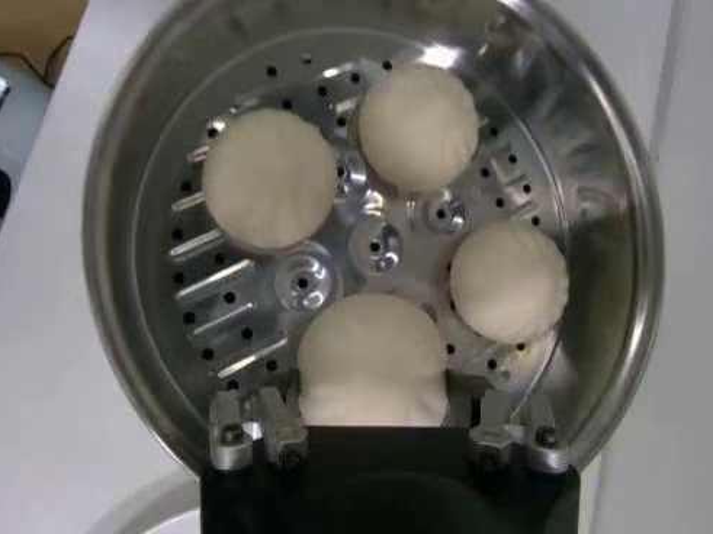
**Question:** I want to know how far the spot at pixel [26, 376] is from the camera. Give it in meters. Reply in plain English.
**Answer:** The spot at pixel [26, 376] is at a depth of 0.373 m.

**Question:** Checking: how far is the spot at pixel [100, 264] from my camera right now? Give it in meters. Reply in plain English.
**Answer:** The depth of the spot at pixel [100, 264] is 0.199 m.

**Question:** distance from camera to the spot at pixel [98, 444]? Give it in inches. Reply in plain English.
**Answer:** The spot at pixel [98, 444] is at a depth of 14.9 in.

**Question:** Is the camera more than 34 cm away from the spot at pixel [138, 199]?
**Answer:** no

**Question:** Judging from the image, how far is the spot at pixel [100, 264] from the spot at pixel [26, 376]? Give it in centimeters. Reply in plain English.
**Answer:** The spot at pixel [100, 264] and the spot at pixel [26, 376] are 24.9 cm apart.

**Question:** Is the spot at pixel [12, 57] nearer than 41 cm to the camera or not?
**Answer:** no

